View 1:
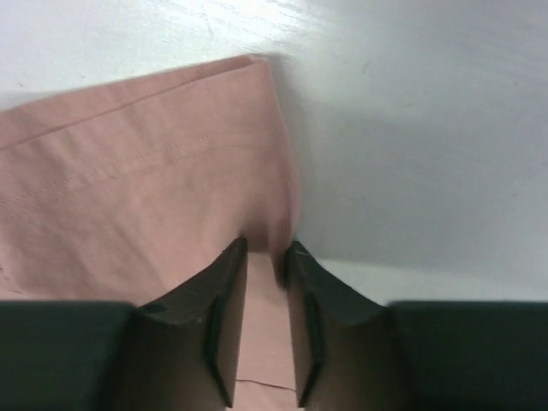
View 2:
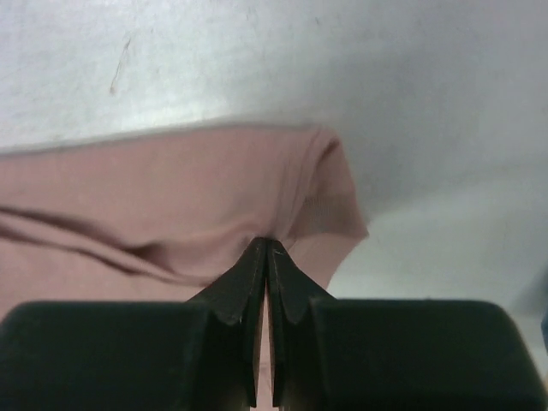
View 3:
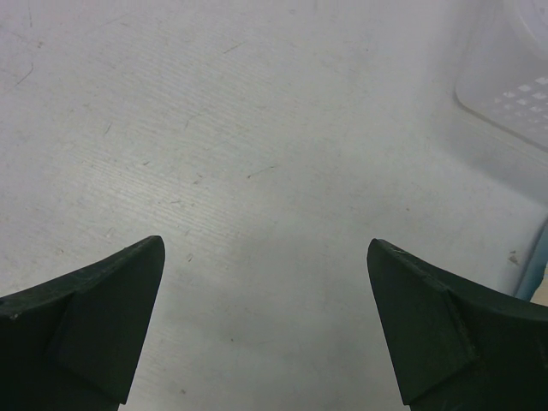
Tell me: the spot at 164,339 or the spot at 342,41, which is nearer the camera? the spot at 164,339
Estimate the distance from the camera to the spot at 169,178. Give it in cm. 22.8 cm
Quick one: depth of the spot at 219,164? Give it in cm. 23.4 cm
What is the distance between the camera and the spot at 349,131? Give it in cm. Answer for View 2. 12.8 cm
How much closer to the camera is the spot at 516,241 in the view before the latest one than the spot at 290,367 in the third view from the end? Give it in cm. 3.8 cm
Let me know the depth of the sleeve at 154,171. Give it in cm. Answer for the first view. 13.2 cm
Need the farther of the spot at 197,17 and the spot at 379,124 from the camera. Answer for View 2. the spot at 379,124
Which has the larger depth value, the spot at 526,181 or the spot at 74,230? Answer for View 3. the spot at 526,181
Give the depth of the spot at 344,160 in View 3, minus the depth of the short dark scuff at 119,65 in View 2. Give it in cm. 13.2 cm
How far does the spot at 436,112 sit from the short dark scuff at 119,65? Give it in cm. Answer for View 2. 11.4 cm
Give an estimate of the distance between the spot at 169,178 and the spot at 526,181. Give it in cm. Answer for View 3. 27.2 cm
